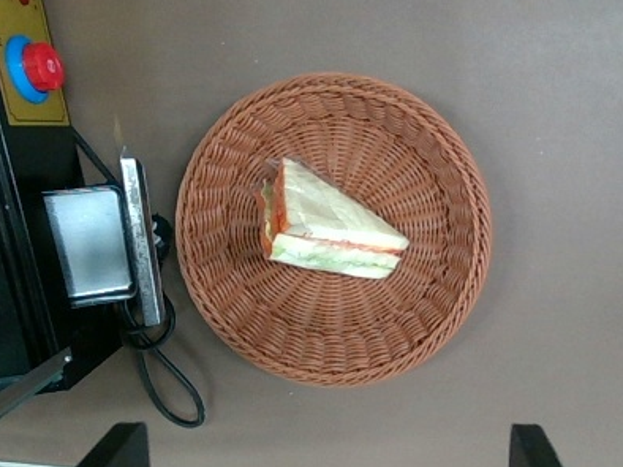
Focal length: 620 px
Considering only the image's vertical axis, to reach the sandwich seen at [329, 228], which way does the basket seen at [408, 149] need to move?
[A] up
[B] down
B
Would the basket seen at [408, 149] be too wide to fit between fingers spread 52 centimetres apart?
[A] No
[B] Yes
A
